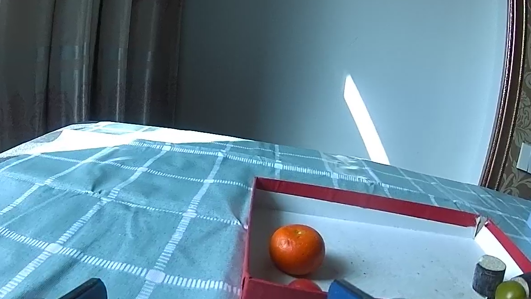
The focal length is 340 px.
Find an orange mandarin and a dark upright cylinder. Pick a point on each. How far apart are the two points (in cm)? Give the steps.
Orange mandarin: at (297, 249), depth ~ 24.7 cm
Dark upright cylinder: at (488, 275), depth ~ 23.3 cm
Offset in the image plane ~ 19.6 cm
Depth offset = 24.7 - 23.3 = 1.4 cm
Straight-line distance = sqrt(offset in the image plane**2 + depth offset**2) = sqrt(19.6**2 + 1.4**2) = 19.6 cm
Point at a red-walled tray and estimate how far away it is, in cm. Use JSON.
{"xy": [363, 198], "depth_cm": 35.9}
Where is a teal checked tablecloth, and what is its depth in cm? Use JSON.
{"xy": [93, 230], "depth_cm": 28.7}
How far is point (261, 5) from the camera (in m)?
1.091
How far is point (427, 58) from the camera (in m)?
0.904
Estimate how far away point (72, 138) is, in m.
0.540
